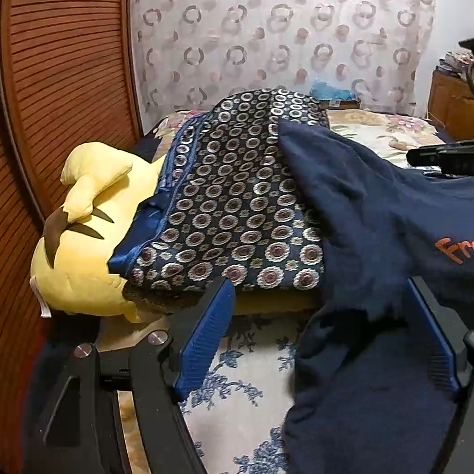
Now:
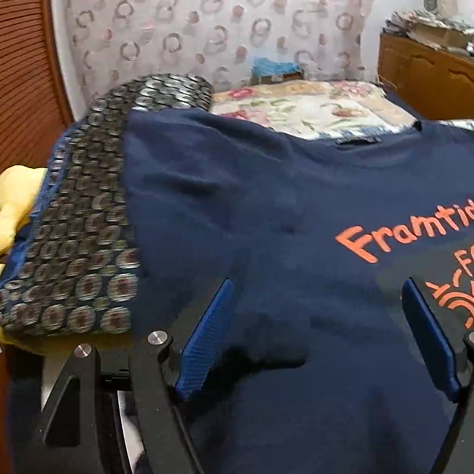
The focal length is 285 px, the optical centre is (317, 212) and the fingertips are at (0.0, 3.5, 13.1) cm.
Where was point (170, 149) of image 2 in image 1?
[327, 158]
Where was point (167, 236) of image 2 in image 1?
[338, 222]
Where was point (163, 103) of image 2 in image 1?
[294, 116]
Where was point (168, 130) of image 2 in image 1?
[322, 142]
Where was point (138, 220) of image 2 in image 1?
[315, 207]
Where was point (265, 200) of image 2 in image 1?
[380, 209]
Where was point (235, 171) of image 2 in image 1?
[363, 183]
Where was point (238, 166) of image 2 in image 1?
[364, 180]
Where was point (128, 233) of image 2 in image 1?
[302, 216]
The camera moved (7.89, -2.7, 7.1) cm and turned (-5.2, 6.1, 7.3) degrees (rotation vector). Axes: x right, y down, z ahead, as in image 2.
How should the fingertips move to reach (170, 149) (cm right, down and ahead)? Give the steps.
Match in image 1: (327, 158)
Lens distortion: too large to triangulate
Estimated depth ≈ 18.3 cm
Right of the camera ≈ -10.7 cm
Down from the camera ≈ -4.6 cm
Offset = (right, down, depth) - fingertips = (-10.7, -4.6, 18.3) - (0.0, 3.5, 13.1) = (-10.7, -8.1, 5.2) cm
Would the fingertips close on that exact spot? no
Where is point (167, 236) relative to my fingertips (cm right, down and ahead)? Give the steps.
Match in image 1: (338, 222)
Lens distortion: too large to triangulate
Estimated depth ≈ 14.8 cm
Right of the camera ≈ -8.7 cm
Down from the camera ≈ 1.4 cm
Offset = (right, down, depth) - fingertips = (-8.7, 1.4, 14.8) - (0.0, 3.5, 13.1) = (-8.7, -2.1, 1.7) cm
Would the fingertips close on that exact spot? no
